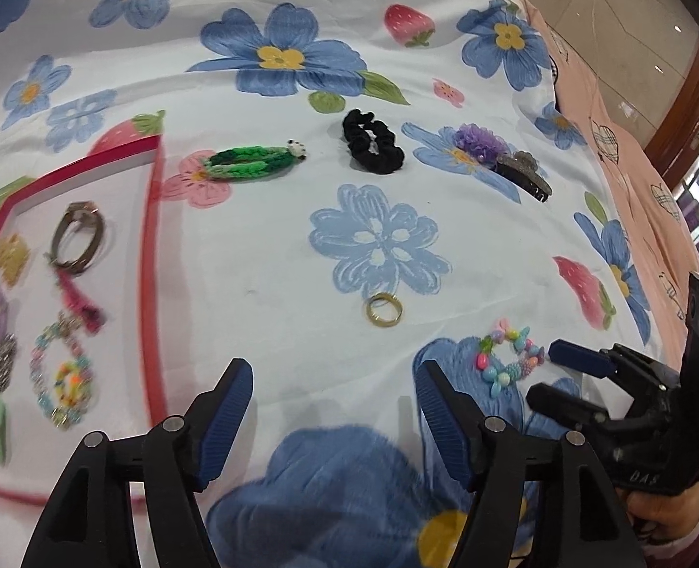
In the depth comparison of the watch near (79, 238) and the spot at pixel (298, 480), the closer one is the spot at pixel (298, 480).
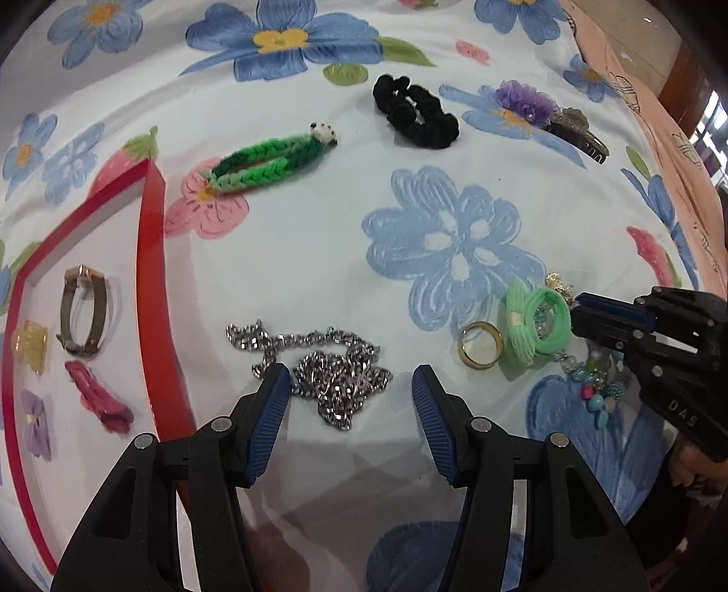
In the depth comparison of the flowered cloth near (319, 255) and the black scrunchie near (414, 112), the closer one is the flowered cloth.
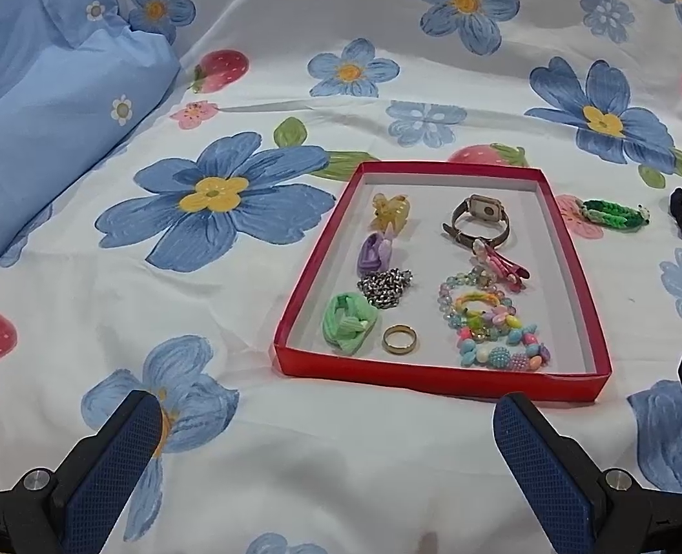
In the depth comparison of the spot at pixel (409, 455) and the spot at pixel (314, 227), the closer one is the spot at pixel (409, 455).
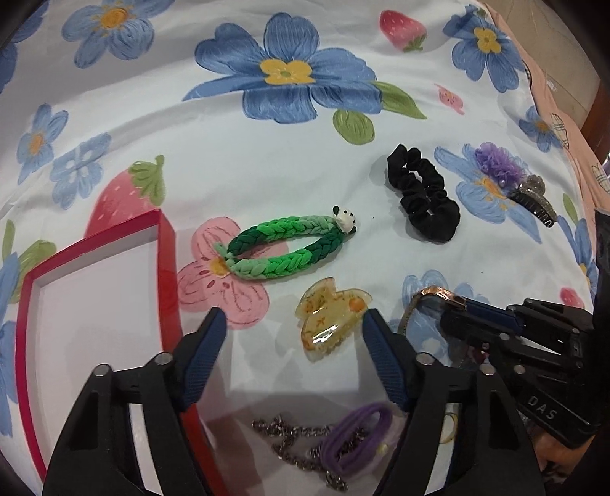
In the depth comparison of the red box near (168, 267) and the spot at pixel (204, 359), the closer one is the spot at pixel (204, 359).
